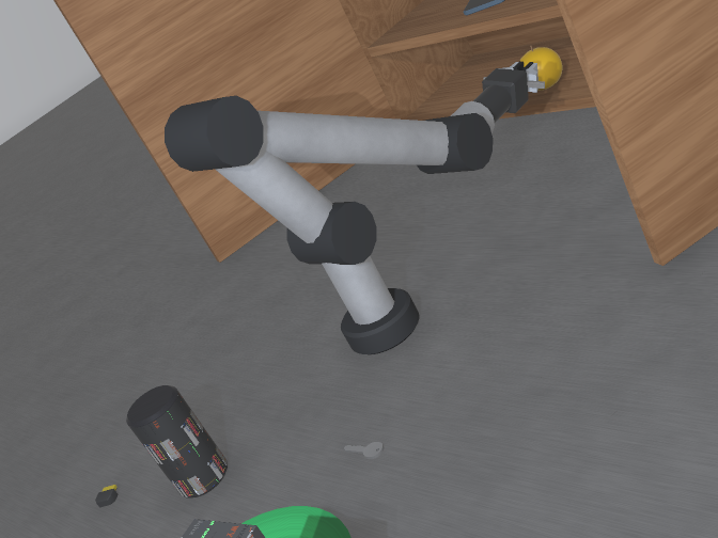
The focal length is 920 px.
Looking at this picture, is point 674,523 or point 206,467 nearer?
point 674,523

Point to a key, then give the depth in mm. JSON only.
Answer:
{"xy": [367, 451], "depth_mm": 974}

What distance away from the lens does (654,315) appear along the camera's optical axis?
0.952 meters

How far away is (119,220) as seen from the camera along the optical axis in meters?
2.092

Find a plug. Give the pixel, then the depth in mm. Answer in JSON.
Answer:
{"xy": [107, 495], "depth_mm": 1116}

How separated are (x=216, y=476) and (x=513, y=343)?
369 mm

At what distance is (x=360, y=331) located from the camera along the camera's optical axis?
1.120 m

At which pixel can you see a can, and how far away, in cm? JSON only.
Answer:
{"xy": [176, 441], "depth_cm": 101.0}

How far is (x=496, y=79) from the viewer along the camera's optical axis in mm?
1294

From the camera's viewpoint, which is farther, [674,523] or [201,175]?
[201,175]

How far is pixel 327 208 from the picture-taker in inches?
41.59

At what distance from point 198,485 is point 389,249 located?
475 millimetres

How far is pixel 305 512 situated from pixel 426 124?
1.674 feet

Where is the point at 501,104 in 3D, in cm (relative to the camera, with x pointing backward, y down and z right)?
(-126.6, -22.7, 19.6)

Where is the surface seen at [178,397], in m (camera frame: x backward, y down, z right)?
(-1.018, 0.143, -0.201)

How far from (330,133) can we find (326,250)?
13.3cm

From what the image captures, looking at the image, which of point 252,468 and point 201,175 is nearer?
point 252,468

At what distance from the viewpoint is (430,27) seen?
1577 millimetres

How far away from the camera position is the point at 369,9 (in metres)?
1.653

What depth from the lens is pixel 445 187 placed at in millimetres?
1440
